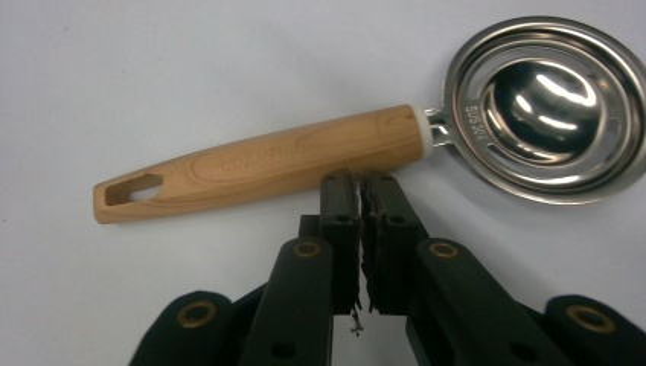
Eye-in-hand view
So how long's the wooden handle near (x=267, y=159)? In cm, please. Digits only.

11.9

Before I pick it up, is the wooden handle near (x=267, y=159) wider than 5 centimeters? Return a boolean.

False

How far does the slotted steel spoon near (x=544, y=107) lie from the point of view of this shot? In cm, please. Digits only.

12.2

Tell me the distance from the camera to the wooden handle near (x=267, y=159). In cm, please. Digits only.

11.2

